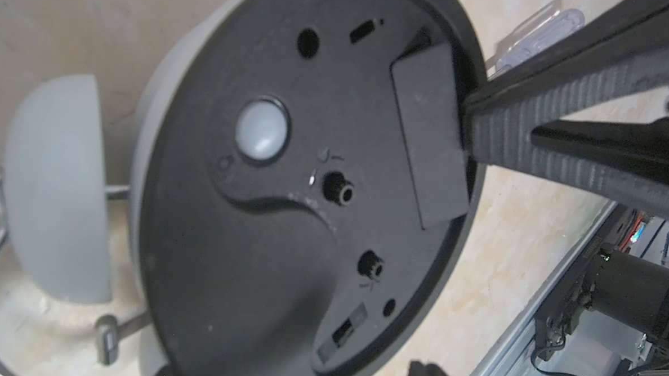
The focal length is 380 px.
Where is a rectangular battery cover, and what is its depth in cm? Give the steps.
Location: (426, 135)
Edge pixels: (420, 50), (444, 221)
Span in the image = sqrt((444 - 420)**2 + (221 - 50)**2) = 173 px
Physical span ~ 4.9 cm
Distance = focal length * physical span / span in the image = 380 * 4.9 / 173 = 10.8 cm
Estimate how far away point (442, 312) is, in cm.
24.7
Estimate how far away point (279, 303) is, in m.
0.085
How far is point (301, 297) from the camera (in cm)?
8.9
